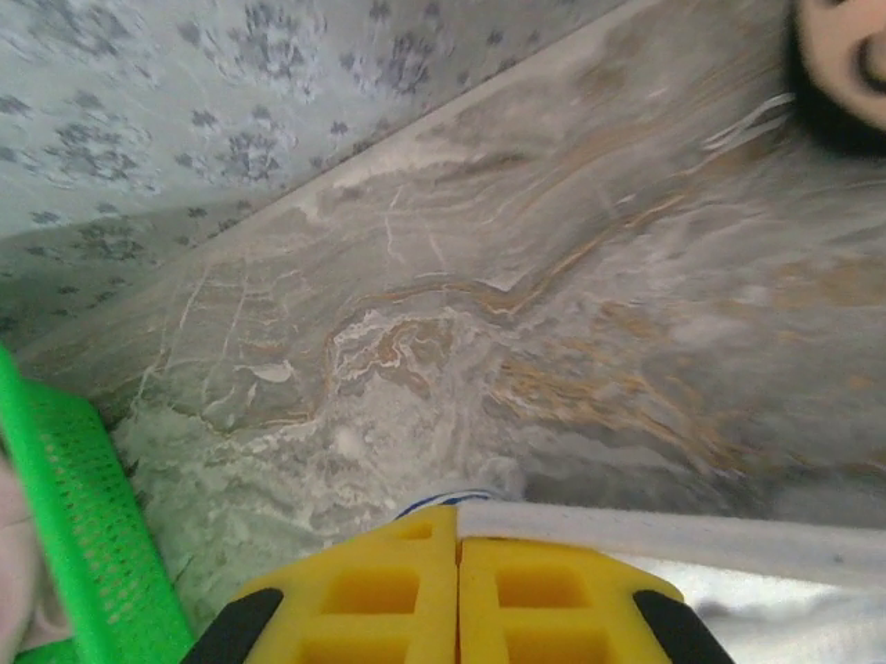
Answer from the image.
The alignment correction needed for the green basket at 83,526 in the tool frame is 0.194 metres to the left and 0.140 metres down.
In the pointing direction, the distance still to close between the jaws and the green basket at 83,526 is 0.138 metres.
